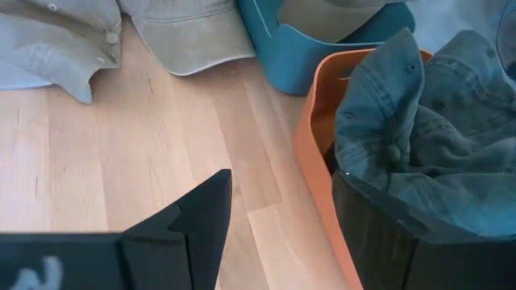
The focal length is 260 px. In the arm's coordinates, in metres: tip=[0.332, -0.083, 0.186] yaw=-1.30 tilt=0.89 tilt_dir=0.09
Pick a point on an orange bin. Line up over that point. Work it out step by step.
Orange bin: pixel (328, 72)
Spot straight below the gripper: (227, 250)
Error right in the image ≈ 0.085 m
Error up in the image ≈ 0.166 m
Image right, in the arm's axes = (cos(yaw), sin(yaw)) = (cos(-1.30), sin(-1.30)) = (0.267, -0.964)
Image up, in the arm's axes = (-sin(yaw), cos(yaw)) = (0.964, 0.267)
Move = error right × image right + error up × image up = 0.085 × (0.267, -0.964) + 0.166 × (0.964, 0.267) = (0.183, -0.038) m
New position = tip + move = (0.332, -0.083) + (0.183, -0.038) = (0.515, -0.121) m
Distance to move = √(0.183² + (-0.038)²) = 0.187 m
Lined up before the move (within 0.02 m)? 0.187 ≥ 0.02, so no
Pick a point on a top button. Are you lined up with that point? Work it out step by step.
Top button: pixel (111, 36)
Spot straight below the gripper: (227, 250)
Error right in the image ≈ -0.169 m
Error up in the image ≈ 0.250 m
Image right, in the arm's axes = (cos(yaw), sin(yaw)) = (cos(-1.30), sin(-1.30)) = (0.267, -0.964)
Image up, in the arm's axes = (-sin(yaw), cos(yaw)) = (0.964, 0.267)
Move = error right × image right + error up × image up = -0.169 × (0.267, -0.964) + 0.250 × (0.964, 0.267) = (0.196, 0.230) m
New position = tip + move = (0.332, -0.083) + (0.196, 0.230) = (0.528, 0.147) m
Distance to move = √(0.196² + 0.230²) = 0.302 m
Lined up (within 0.02 m)? 0.302 ≥ 0.02, so no
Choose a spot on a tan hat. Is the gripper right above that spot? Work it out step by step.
Tan hat: pixel (60, 43)
Spot straight below the gripper: (227, 250)
Error right in the image ≈ -0.196 m
Error up in the image ≈ 0.189 m
Image right, in the arm's axes = (cos(yaw), sin(yaw)) = (cos(-1.30), sin(-1.30)) = (0.267, -0.964)
Image up, in the arm's axes = (-sin(yaw), cos(yaw)) = (0.964, 0.267)
Move = error right × image right + error up × image up = -0.196 × (0.267, -0.964) + 0.189 × (0.964, 0.267) = (0.130, 0.239) m
New position = tip + move = (0.332, -0.083) + (0.130, 0.239) = (0.462, 0.156) m
Distance to move = √(0.130² + 0.239²) = 0.272 m
Lined up (within 0.02 m)? 0.272 ≥ 0.02, so no
